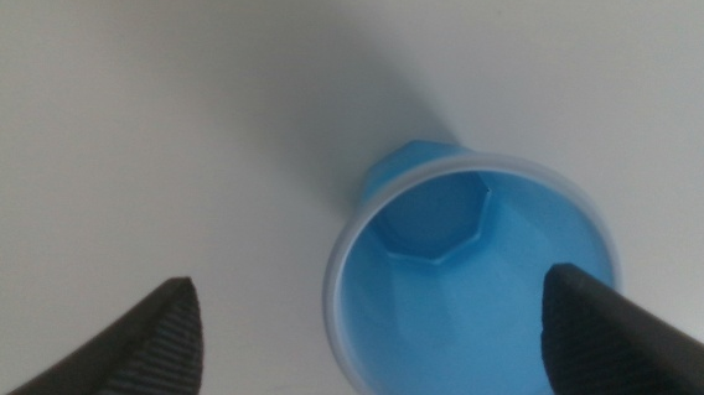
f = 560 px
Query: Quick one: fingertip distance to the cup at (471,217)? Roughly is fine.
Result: 10 centimetres
